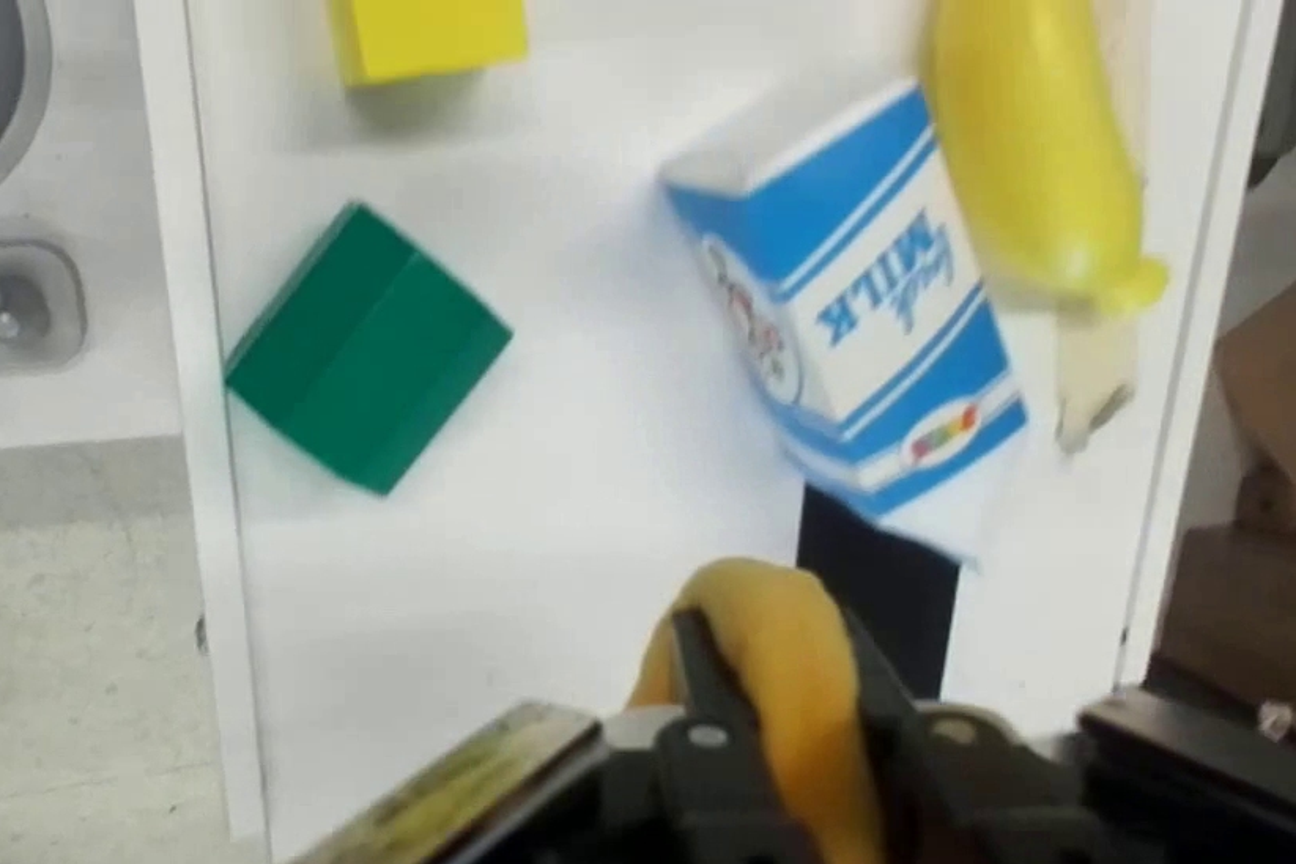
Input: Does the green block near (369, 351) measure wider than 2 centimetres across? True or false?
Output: True
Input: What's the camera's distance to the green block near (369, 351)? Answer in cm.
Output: Roughly 19.8 centimetres.
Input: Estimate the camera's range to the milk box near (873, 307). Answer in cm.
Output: Approximately 22.1 centimetres.
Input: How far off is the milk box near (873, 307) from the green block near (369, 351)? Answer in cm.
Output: About 9.6 centimetres, straight-line.
